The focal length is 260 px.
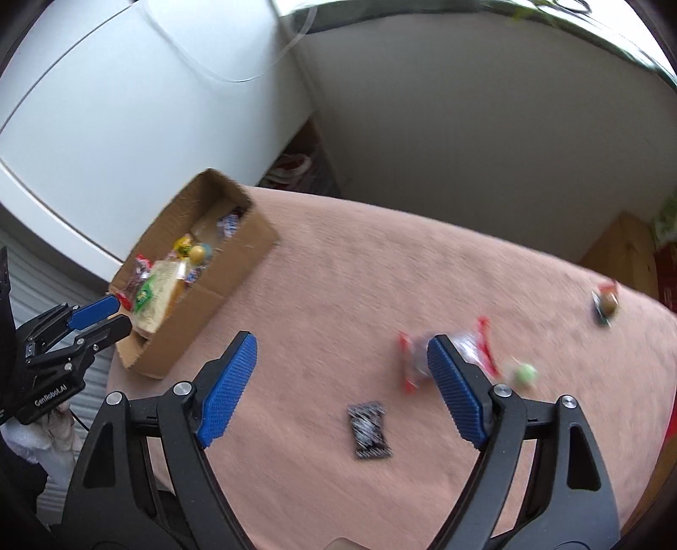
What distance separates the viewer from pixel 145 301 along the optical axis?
24.6 centimetres

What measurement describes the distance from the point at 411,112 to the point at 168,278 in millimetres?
572

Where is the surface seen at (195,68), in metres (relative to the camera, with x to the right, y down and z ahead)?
(-0.247, -0.343, 0.293)

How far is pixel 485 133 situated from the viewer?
0.45 metres

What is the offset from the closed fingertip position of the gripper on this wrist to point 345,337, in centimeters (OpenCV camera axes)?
(0.3, 1.9, 8.4)

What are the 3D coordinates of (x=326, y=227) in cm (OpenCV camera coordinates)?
(-1.5, -4.6, 27.4)

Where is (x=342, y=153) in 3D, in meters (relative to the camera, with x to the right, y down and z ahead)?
(0.006, -0.353, 0.740)

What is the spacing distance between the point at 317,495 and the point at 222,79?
60.4cm

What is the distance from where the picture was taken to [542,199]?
1.677ft

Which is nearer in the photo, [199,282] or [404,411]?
[404,411]

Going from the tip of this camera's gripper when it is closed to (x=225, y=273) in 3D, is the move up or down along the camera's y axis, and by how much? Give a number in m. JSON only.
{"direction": "up", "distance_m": 0.034}

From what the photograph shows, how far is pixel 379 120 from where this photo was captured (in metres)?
0.57

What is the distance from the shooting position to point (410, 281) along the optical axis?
0.722 ft

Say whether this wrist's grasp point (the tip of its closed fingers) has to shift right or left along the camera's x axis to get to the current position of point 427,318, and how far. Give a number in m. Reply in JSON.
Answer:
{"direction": "right", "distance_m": 0.070}

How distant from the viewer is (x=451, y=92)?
407mm

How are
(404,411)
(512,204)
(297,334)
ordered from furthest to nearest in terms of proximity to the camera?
(512,204) → (297,334) → (404,411)

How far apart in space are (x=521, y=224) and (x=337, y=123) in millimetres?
604

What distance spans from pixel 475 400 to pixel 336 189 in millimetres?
906

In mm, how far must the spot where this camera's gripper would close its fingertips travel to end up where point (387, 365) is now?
84

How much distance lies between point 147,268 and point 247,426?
0.836 ft

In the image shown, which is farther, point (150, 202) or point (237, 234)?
point (150, 202)

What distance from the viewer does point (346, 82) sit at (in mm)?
496

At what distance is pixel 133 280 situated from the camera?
28.4 centimetres

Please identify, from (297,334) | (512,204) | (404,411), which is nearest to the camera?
(404,411)

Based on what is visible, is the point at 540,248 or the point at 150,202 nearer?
the point at 150,202

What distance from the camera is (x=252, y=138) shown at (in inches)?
18.66

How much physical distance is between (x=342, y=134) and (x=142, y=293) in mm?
631
